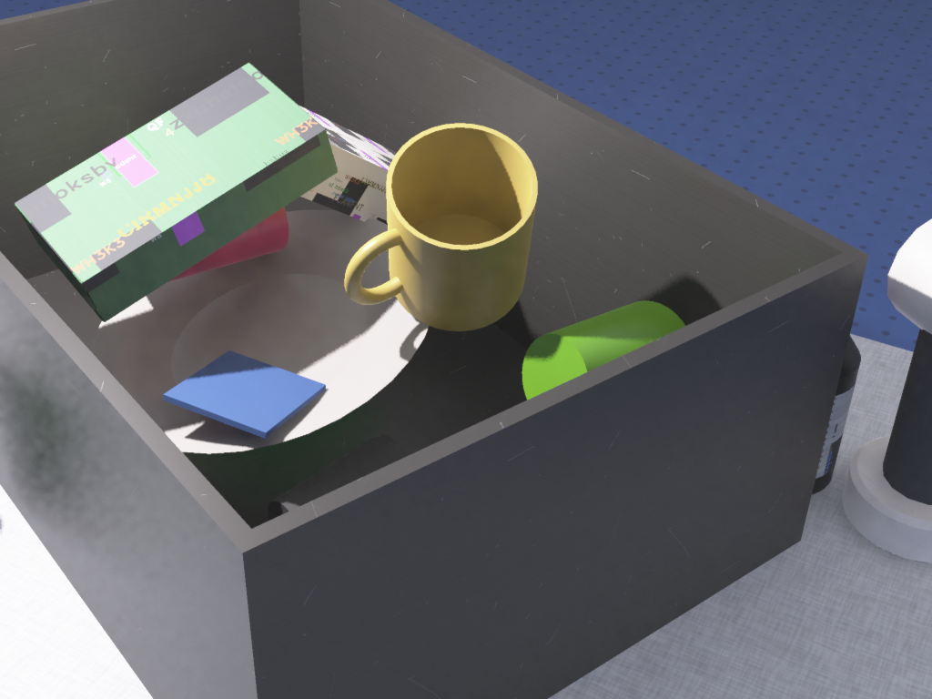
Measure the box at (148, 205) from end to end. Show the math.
True size ~ 17.6 cm
Endpoints: (56, 265), (300, 107)
Size in pixels = sqrt((300 - 56)**2 + (265 - 107)**2) = 291 px
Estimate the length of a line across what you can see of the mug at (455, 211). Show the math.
True size ~ 12.7 cm
Endpoints: (421, 321), (483, 127)
Size in pixels = sqrt((483 - 421)**2 + (321 - 127)**2) = 204 px
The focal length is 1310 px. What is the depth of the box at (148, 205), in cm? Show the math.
Distance from the camera = focal length * true size / size in pixels = 1310 * 17.6 / 291 = 79.2 cm
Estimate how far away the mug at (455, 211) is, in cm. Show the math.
Distance from the camera = focal length * true size / size in pixels = 1310 * 12.7 / 204 = 81.6 cm
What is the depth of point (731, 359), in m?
0.695
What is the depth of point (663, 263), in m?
0.860
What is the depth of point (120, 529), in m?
0.671
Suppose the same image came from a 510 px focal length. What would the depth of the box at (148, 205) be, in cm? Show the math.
Distance from the camera = focal length * true size / size in pixels = 510 * 17.6 / 291 = 30.8 cm
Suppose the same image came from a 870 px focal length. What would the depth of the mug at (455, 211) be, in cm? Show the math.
Distance from the camera = focal length * true size / size in pixels = 870 * 12.7 / 204 = 54.2 cm
